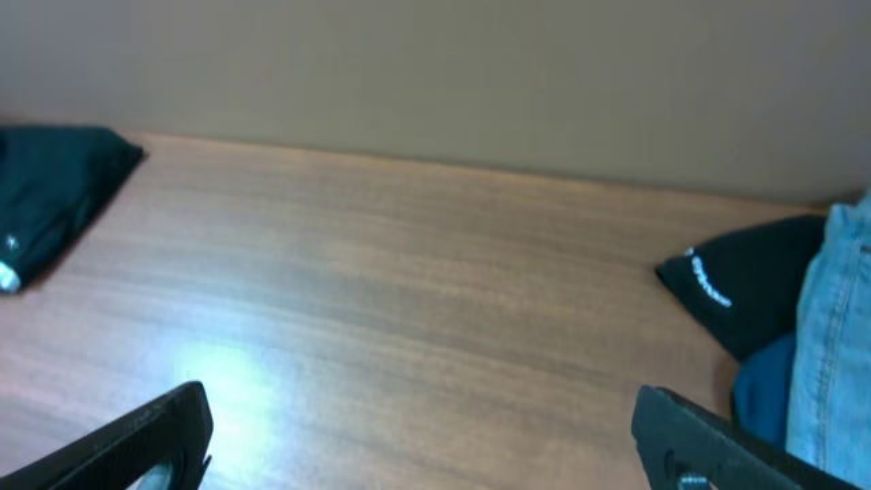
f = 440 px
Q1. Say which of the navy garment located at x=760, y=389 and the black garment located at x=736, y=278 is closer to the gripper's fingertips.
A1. The navy garment

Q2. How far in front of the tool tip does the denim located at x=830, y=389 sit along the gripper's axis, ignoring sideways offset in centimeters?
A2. 16.7 cm

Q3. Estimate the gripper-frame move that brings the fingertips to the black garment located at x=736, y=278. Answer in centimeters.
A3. 27.0 cm to the right / 11.9 cm down / 27.2 cm forward

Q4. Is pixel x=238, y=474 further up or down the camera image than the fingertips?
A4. Down

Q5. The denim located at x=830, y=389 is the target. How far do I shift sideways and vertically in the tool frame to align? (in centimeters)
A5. 27.9 cm to the right / 14.9 cm down

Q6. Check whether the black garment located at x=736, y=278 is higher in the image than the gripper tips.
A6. Yes

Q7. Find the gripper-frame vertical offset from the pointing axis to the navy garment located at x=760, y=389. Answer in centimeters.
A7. 16.2 cm down

